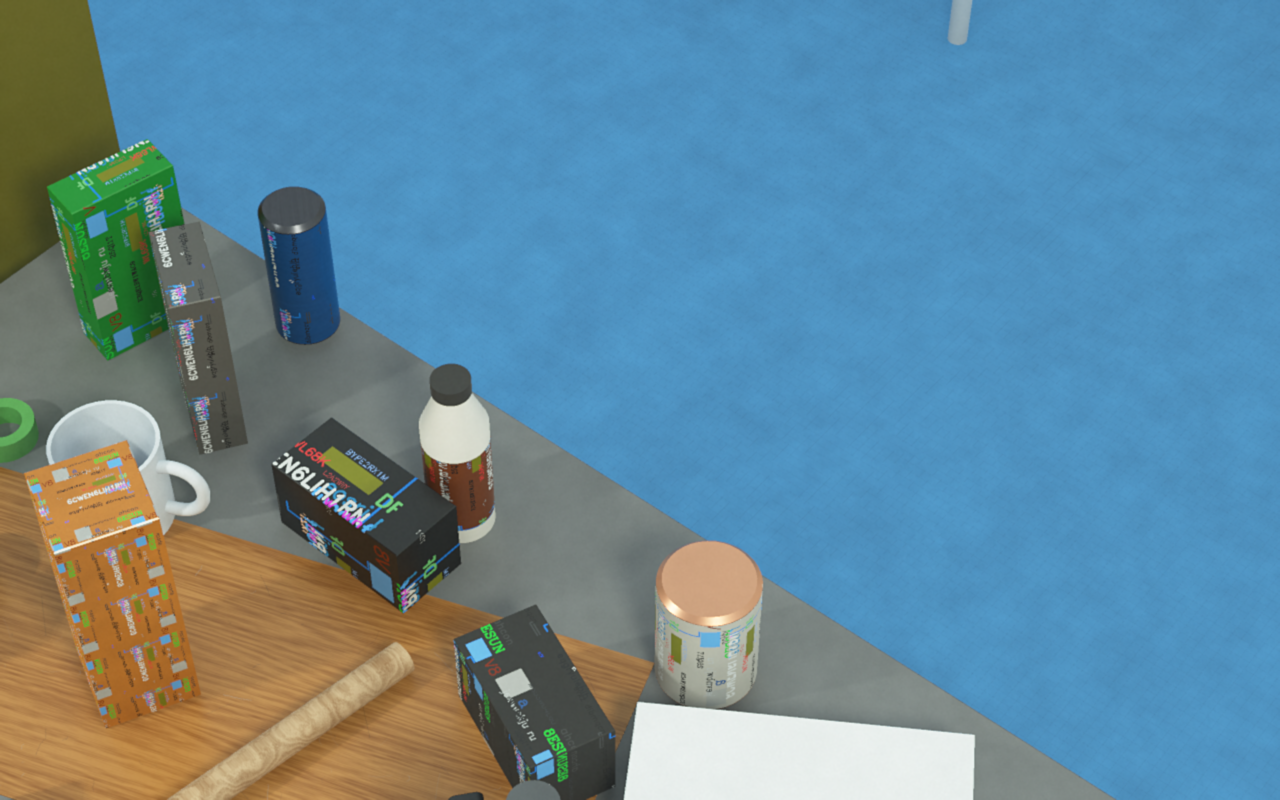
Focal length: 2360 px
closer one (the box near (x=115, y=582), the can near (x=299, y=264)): the box
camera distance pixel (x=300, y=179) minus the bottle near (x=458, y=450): 153 centimeters
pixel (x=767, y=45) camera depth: 343 centimeters
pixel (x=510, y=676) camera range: 162 centimeters
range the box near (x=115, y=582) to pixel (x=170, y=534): 22 centimeters
